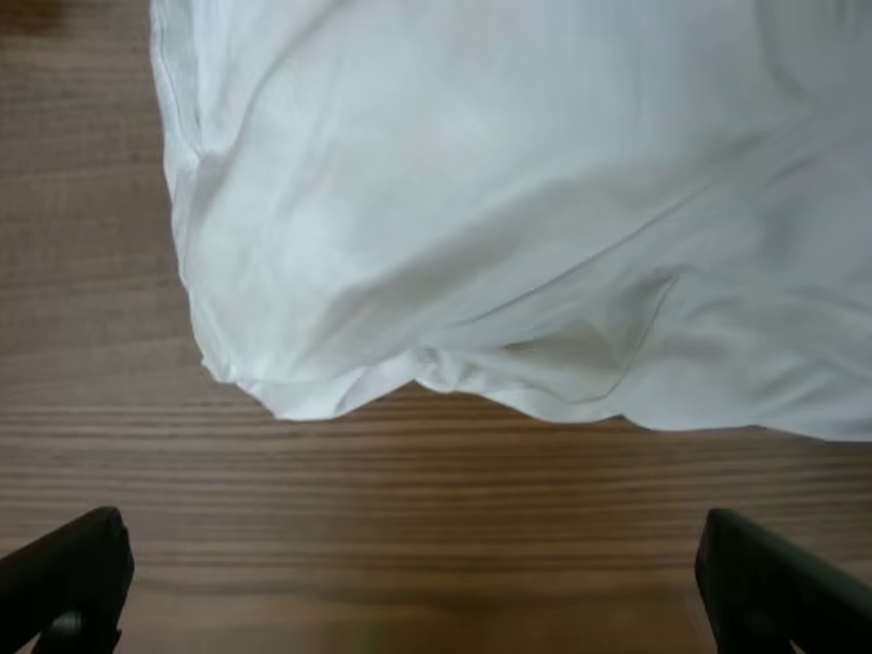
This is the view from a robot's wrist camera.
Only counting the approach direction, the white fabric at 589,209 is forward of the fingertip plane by 14 cm.
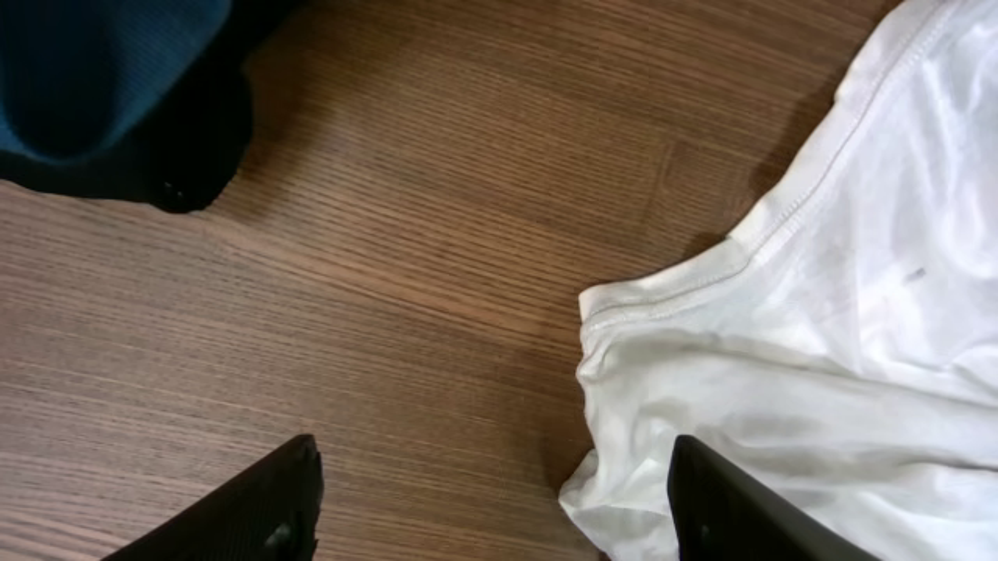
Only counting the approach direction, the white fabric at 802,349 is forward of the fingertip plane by 12 cm.
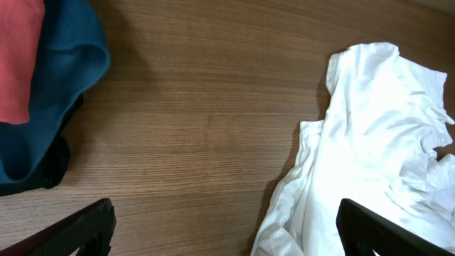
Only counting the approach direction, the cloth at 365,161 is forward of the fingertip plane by 25 cm.
